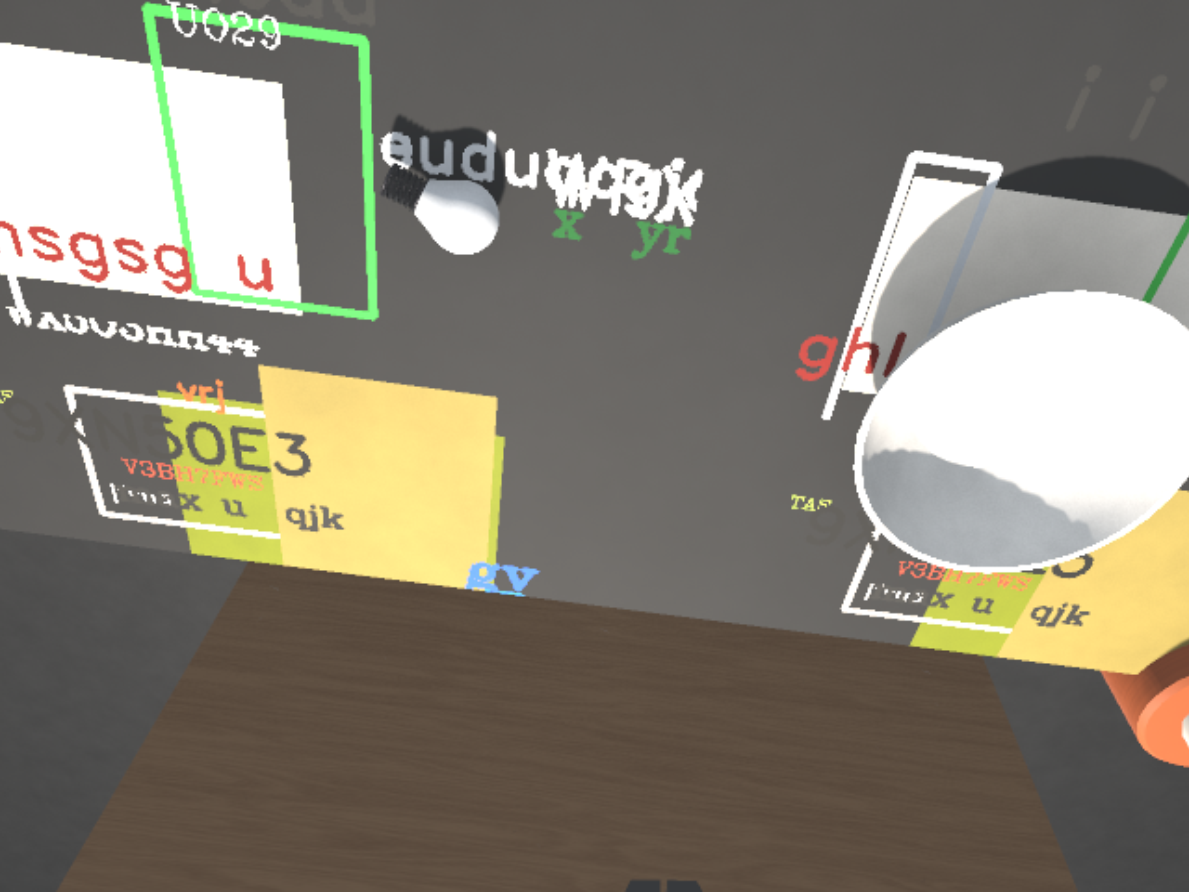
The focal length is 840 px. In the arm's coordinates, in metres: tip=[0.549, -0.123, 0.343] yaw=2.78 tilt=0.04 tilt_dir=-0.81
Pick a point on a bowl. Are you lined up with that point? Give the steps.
Bowl: at (1033, 430)
Spot straight below the gripper: (659, 223)
Offset right in the image: about 0.170 m
Offset up in the image: about -0.090 m
Image right, in the arm's axes = (cos(yaw), sin(yaw)) = (cos(2.78), sin(2.78)) = (-0.935, 0.354)
Image up, in the arm's axes = (-sin(yaw), cos(yaw)) = (-0.354, -0.935)
Move = offset right * image right + offset up * image up = 0.170 * (-0.935, 0.354) + (-0.090) * (-0.354, -0.935) = (-0.127, 0.144) m
Goal = tip + move = (0.549, -0.123) + (-0.127, 0.144) = (0.422, 0.021) m
Length of the move = sqrt((-0.127)^2 + 0.144^2) = 0.192 m
Lined up (within 0.02 m)? 0.192 >= 0.02, so no
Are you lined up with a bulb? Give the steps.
Bulb: at (446, 209)
Spot straight below the gripper: (659, 223)
Offset right in the image: about -0.079 m
Offset up in the image: about 0.014 m
Image right, in the arm's axes = (cos(yaw), sin(yaw)) = (cos(2.78), sin(2.78)) = (-0.935, 0.354)
Image up, in the arm's axes = (-sin(yaw), cos(yaw)) = (-0.354, -0.935)
Move = offset right * image right + offset up * image up = -0.079 * (-0.935, 0.354) + 0.014 * (-0.354, -0.935) = (0.069, -0.041) m
Goal = tip + move = (0.549, -0.123) + (0.069, -0.041) = (0.618, -0.164) m
Length of the move = sqrt(0.069^2 + (-0.041)^2) = 0.080 m
Lined up (within 0.02 m)? 0.080 >= 0.02, so no
